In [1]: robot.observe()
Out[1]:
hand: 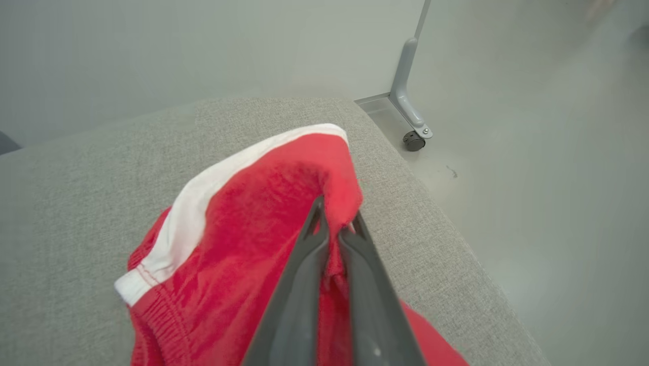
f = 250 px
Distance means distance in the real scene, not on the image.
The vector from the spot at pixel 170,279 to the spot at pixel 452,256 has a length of 0.210 m.
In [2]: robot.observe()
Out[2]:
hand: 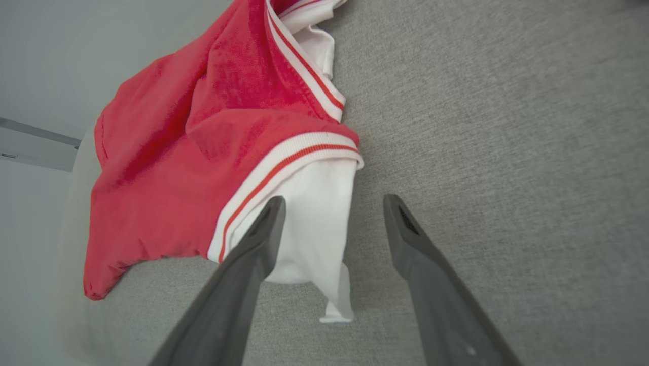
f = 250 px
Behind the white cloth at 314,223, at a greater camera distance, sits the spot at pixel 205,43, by 0.095 m.
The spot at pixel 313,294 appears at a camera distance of 0.154 m.
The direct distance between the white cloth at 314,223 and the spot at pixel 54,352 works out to 0.591 m.
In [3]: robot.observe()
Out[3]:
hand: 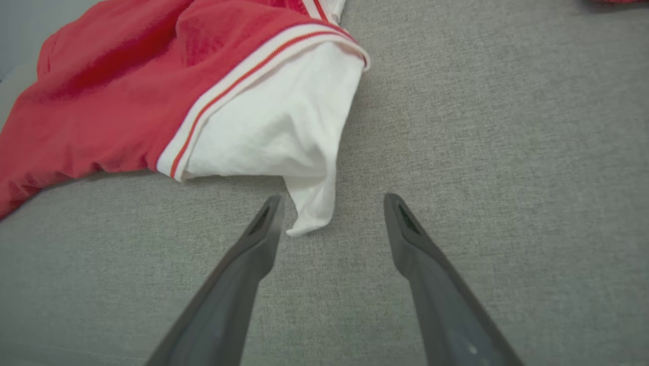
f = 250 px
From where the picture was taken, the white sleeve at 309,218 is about 0.121 m away.
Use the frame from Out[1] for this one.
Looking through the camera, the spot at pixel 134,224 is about 0.202 m away.
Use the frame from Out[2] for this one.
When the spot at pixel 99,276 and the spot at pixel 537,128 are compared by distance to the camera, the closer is the spot at pixel 537,128.
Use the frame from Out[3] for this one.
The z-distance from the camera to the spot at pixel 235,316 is 0.063 m.
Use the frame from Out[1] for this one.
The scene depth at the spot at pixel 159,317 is 0.139 m.
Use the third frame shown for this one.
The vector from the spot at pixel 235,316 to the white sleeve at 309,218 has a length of 0.062 m.
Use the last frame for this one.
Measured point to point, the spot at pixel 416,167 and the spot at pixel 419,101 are 0.040 m apart.
